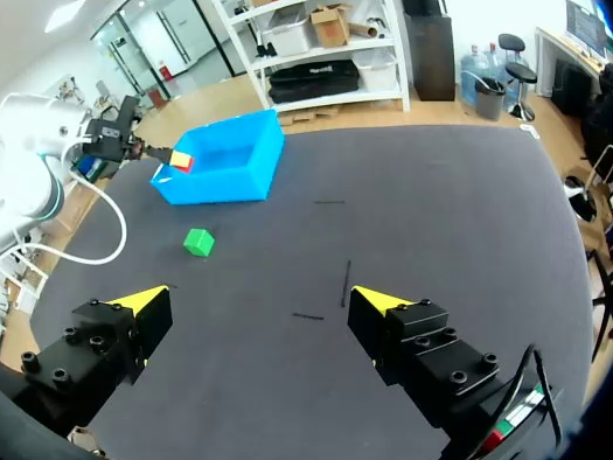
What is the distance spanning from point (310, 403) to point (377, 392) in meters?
0.07

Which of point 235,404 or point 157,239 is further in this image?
point 157,239

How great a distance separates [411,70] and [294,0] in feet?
3.66

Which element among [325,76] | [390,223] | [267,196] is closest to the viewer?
[390,223]

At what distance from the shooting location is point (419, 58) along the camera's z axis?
4.343 feet

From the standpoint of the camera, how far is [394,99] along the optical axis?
169.3 centimetres

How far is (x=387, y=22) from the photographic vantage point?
127.0 centimetres

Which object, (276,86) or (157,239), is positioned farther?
(276,86)

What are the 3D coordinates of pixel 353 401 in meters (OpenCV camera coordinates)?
(0.052, 0.169, 0.198)

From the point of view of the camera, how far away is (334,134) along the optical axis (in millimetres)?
441

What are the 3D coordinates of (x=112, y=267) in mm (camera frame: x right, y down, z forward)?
(-388, 90, 387)

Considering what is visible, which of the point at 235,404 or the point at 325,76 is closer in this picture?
the point at 235,404

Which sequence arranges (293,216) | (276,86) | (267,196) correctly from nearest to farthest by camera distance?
1. (293,216)
2. (267,196)
3. (276,86)

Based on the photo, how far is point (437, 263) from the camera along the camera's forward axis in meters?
0.26

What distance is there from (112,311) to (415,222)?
0.31m

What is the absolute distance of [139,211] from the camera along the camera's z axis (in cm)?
47.4

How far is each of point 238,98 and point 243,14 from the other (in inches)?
52.26

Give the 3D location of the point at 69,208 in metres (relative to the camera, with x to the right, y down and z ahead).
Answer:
(-3.076, -0.196, 2.123)

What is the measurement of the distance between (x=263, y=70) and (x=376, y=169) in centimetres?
187.2

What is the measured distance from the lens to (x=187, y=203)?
16.86 inches

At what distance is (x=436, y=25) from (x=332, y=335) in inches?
74.27

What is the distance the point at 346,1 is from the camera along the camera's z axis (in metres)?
1.25

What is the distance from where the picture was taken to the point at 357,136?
42.1 cm
